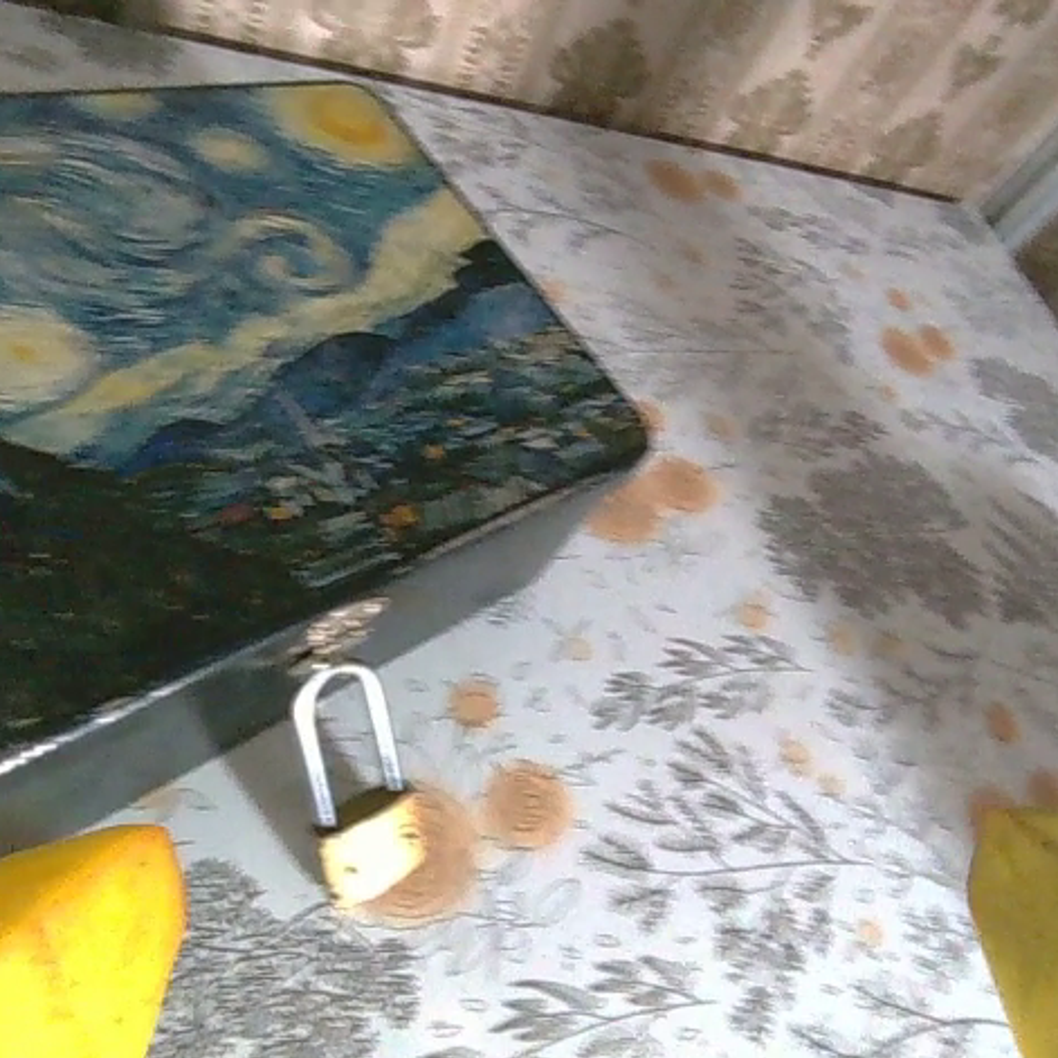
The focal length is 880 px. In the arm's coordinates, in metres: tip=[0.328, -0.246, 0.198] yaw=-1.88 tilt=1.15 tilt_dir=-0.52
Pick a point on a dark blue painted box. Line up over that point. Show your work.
Dark blue painted box: at (194, 376)
Spot straight below the gripper: (277, 1055)
Error right in the image: about -0.062 m
Error up in the image: about 0.136 m
Image right, in the arm's axes = (cos(yaw), sin(yaw)) = (cos(-1.88), sin(-1.88)) = (-0.304, -0.953)
Image up, in the arm's axes = (-sin(yaw), cos(yaw)) = (0.953, -0.304)
Move = error right * image right + error up * image up = -0.062 * (-0.304, -0.953) + 0.136 * (0.953, -0.304) = (0.148, 0.018) m
New position = tip + move = (0.328, -0.246) + (0.148, 0.018) = (0.476, -0.228) m
Distance to move = sqrt(0.148^2 + 0.018^2) = 0.149 m
Lined up before the move (within 0.02 m)? 0.149 >= 0.02, so no
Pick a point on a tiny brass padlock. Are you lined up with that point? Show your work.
Tiny brass padlock: at (374, 843)
Spot straight below the gripper: (277, 1055)
Error right in the image: about 0.013 m
Error up in the image: about 0.050 m
Image right, in the arm's axes = (cos(yaw), sin(yaw)) = (cos(-1.88), sin(-1.88)) = (-0.304, -0.953)
Image up, in the arm's axes = (-sin(yaw), cos(yaw)) = (0.953, -0.304)
Move = error right * image right + error up * image up = 0.013 * (-0.304, -0.953) + 0.050 * (0.953, -0.304) = (0.044, -0.028) m
New position = tip + move = (0.328, -0.246) + (0.044, -0.028) = (0.372, -0.274) m
Distance to move = sqrt(0.044^2 + (-0.028)^2) = 0.052 m
Lined up (within 0.02 m)? 0.052 >= 0.02, so no
